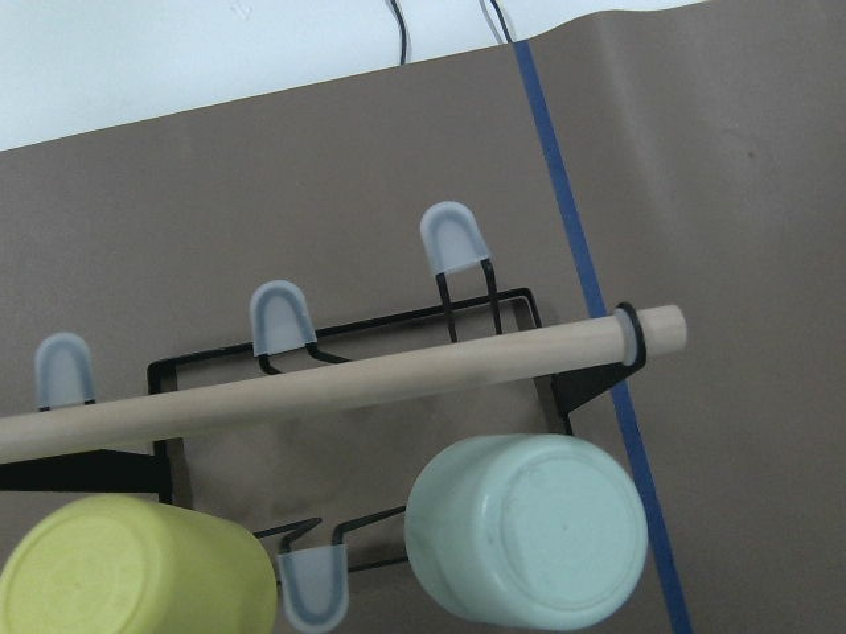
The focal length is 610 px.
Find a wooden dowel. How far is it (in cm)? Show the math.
Pixel: (595, 342)
Endpoints: (307, 369), (314, 414)
Size in pixels = sqrt((314 - 307)^2 + (414 - 369)^2) = 46 px
Physical size ≈ 1.3 cm
Depth = focal length * physical size / size in pixels = 610 * 1.3 / 46 = 17.2 cm
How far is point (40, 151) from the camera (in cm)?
42.3
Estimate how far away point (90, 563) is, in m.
0.191
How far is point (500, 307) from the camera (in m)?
0.373
